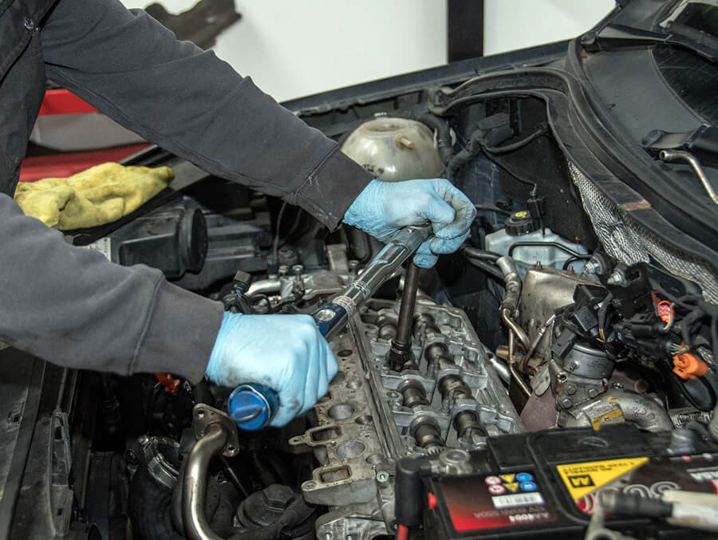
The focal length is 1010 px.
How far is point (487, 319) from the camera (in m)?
1.401
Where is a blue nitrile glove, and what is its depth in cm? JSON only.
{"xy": [414, 211], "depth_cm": 117.7}
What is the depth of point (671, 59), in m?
1.166
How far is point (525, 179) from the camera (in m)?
1.339
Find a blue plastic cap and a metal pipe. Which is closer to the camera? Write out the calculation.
Blue plastic cap: pixel (252, 406), depth: about 90.8 cm
Metal pipe: pixel (200, 482), depth: about 100.0 cm
Comparison: 90.8 < 100.0
Answer: blue plastic cap
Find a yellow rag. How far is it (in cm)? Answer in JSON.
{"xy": [92, 195], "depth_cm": 138.4}
